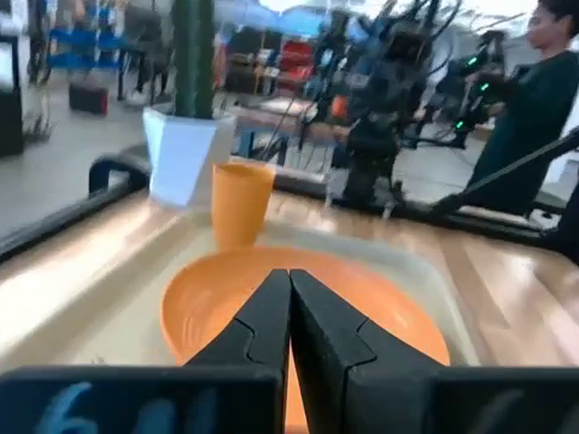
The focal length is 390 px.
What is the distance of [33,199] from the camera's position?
8.299 feet

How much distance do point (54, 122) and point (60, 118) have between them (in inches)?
11.28

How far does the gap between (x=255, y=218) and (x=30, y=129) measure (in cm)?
420.3

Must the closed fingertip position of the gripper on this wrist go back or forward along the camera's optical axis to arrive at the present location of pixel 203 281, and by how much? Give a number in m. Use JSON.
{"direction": "forward", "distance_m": 0.282}

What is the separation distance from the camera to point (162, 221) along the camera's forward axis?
1.822 ft

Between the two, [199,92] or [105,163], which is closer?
[199,92]

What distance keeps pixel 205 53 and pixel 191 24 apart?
0.044m

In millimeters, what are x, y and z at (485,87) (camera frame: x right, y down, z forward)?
(769, -513, 1609)

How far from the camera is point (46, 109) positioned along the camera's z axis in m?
4.348

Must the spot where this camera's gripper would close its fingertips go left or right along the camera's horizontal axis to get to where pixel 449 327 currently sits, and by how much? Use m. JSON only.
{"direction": "right", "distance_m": 0.161}

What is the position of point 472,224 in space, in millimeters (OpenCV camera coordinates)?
(329, 14, 736)

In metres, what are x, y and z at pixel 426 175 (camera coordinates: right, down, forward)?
(1.357, -0.417, 4.036)

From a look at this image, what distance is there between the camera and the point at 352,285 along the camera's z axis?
0.439 meters

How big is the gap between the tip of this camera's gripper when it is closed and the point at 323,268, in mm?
346

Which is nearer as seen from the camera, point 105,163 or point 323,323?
point 323,323

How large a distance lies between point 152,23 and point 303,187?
539.6 centimetres

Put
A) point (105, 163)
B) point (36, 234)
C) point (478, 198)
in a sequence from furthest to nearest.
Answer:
point (478, 198) → point (105, 163) → point (36, 234)

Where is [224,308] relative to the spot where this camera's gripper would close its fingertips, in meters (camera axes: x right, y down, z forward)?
(-0.065, 0.070, 0.271)

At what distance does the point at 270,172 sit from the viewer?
494 mm

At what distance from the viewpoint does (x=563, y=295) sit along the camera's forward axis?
22.17 inches

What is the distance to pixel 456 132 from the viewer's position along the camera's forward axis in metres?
1.824

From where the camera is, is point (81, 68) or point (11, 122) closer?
point (11, 122)

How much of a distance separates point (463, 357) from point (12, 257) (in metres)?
0.466

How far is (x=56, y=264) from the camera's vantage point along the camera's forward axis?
405 millimetres

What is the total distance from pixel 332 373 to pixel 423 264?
0.486 metres

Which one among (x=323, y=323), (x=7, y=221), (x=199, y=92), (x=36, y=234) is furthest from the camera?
(x=7, y=221)

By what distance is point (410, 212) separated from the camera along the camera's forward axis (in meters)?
0.747
